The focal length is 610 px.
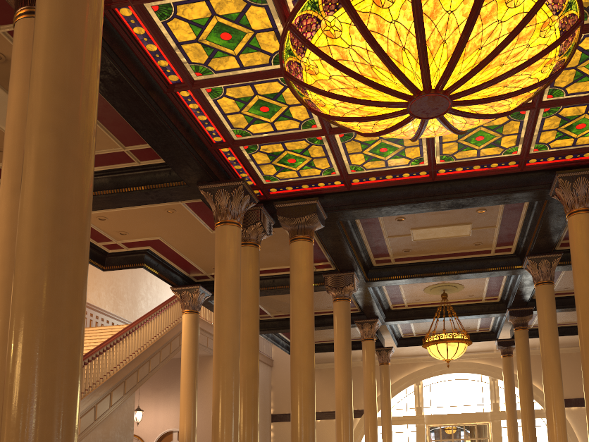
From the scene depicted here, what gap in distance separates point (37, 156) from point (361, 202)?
6.48 metres

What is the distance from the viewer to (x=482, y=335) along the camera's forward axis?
19.0 metres

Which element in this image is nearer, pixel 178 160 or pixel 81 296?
pixel 81 296

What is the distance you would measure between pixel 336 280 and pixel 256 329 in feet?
12.0

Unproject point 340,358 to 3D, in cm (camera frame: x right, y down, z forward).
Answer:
(92, 264, 1169)

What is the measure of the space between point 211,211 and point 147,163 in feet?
5.70

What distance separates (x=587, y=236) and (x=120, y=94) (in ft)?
19.7

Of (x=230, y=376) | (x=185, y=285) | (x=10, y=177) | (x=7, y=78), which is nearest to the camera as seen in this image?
(x=10, y=177)

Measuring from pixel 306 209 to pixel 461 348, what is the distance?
6561mm

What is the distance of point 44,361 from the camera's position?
302cm

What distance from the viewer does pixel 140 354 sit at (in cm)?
1466

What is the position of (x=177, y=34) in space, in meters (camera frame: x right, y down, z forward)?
(-1.12, -1.72, 6.47)

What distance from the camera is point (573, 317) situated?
17.4 m

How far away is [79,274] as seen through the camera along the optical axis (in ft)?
10.8

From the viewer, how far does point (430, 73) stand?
6026 millimetres

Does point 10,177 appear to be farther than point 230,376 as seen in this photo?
No

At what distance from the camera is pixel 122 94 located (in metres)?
6.85

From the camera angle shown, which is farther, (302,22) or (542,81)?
(542,81)

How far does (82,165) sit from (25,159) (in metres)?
0.28

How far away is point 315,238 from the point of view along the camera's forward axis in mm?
11341

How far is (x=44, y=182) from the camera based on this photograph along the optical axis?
337 cm

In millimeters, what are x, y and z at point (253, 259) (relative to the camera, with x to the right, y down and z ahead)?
(-603, 565, 9213)

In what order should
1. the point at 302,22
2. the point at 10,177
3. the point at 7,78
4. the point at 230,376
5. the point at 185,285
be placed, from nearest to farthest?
the point at 10,177
the point at 302,22
the point at 7,78
the point at 230,376
the point at 185,285
